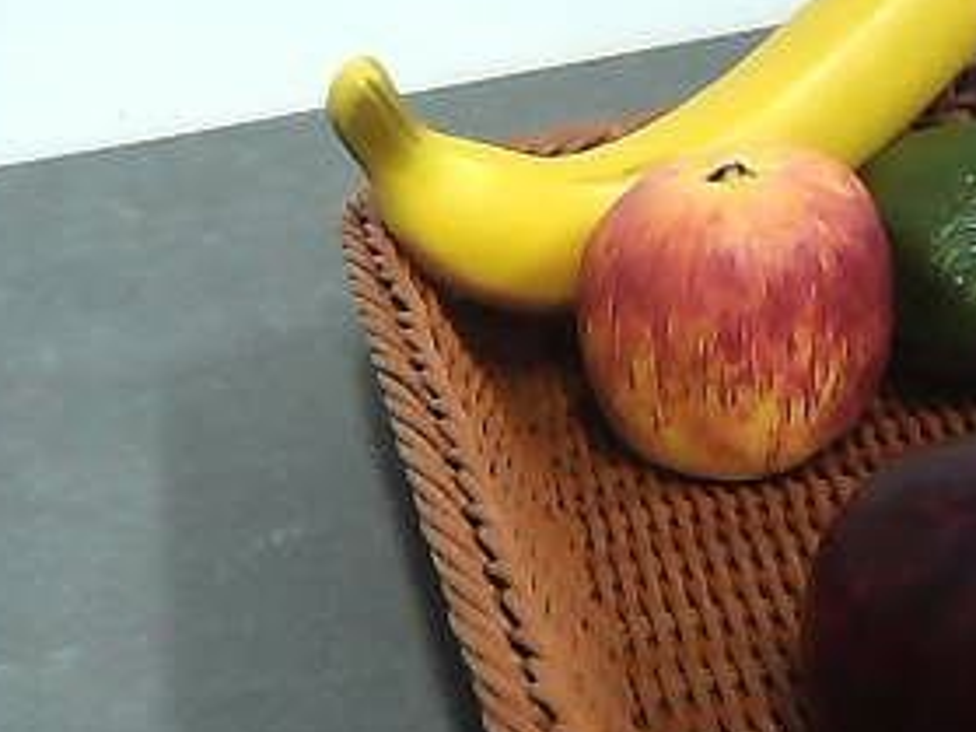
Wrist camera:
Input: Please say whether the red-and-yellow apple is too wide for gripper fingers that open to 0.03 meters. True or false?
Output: True.
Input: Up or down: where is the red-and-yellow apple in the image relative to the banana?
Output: Down.
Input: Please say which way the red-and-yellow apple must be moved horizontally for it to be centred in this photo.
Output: Left.
